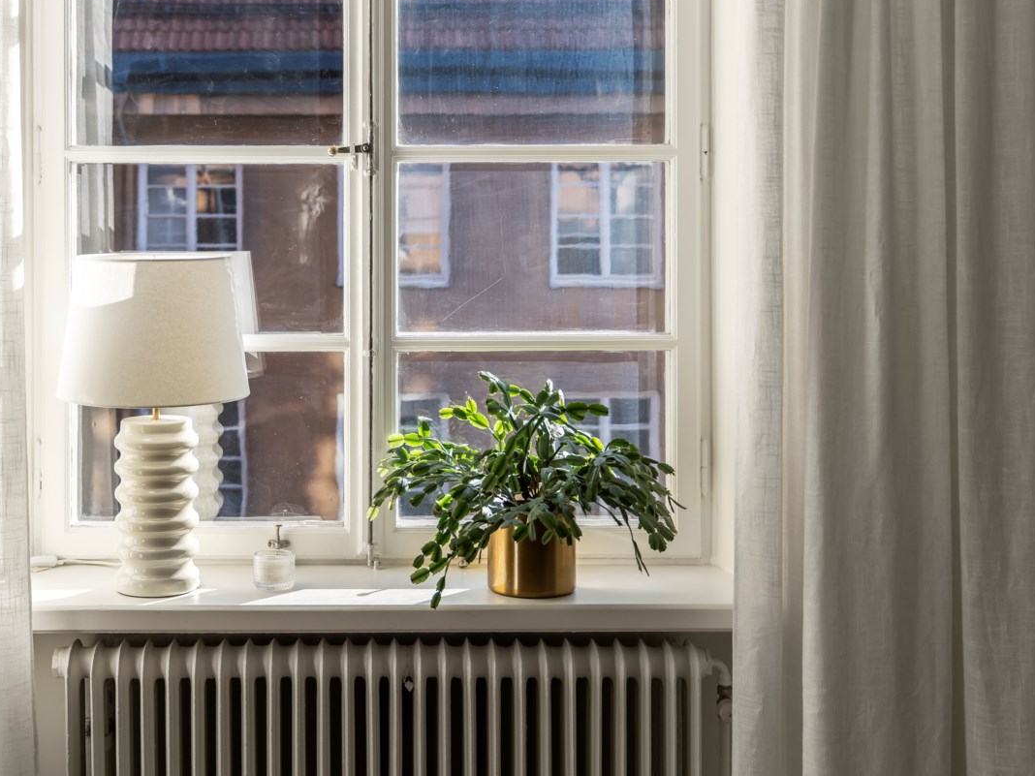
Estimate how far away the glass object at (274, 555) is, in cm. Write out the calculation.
Edges: (275, 524), (275, 592)
Physical size ≈ 13.6 cm
Size in pixels = 592 - 524 = 68 px
Focal length ≈ 1390 px
Distance = focal length × physical size / size in pixels = 1390 × 13.6 / 68 = 278.0 cm
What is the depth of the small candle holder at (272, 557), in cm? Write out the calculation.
Edges: (275, 524), (275, 593)
Physical size ≈ 13.6 cm
Size in pixels = 593 - 524 = 69 px
Distance = focal length × physical size / size in pixels = 1390 × 13.6 / 69 = 274.0 cm
